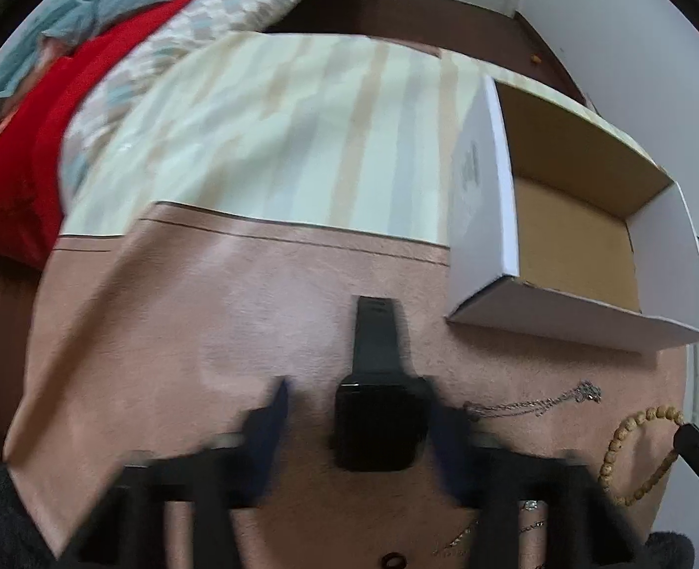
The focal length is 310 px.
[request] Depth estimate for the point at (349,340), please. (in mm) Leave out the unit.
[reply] 148
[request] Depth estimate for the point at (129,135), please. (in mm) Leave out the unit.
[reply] 193
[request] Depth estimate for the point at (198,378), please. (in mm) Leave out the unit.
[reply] 139
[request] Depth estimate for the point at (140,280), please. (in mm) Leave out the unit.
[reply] 144
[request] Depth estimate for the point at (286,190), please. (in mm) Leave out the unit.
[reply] 173
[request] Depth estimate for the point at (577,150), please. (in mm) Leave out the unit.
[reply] 142
